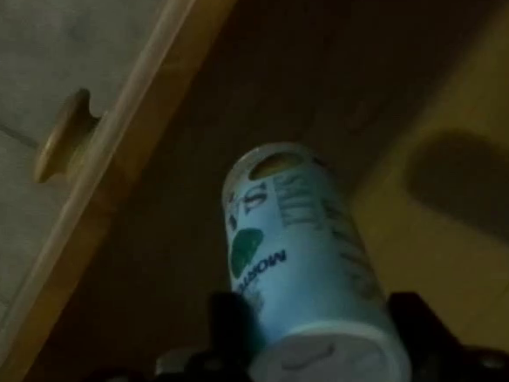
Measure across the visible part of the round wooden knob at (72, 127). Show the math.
Physical size ≈ 3.9 cm
Edge pixels: (53, 176), (87, 90)
Apparent size = sqrt((87 - 53)^2 + (176 - 90)^2) = 92 px
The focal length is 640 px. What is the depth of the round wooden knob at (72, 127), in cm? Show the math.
Depth = focal length * physical size / apparent size = 640 * 3.9 / 92 = 27.1 cm
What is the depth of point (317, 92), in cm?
31.4
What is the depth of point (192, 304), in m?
0.39
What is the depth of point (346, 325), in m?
0.14
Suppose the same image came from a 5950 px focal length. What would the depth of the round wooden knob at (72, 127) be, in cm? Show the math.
Depth = focal length * physical size / apparent size = 5950 * 3.9 / 92 = 252.2 cm
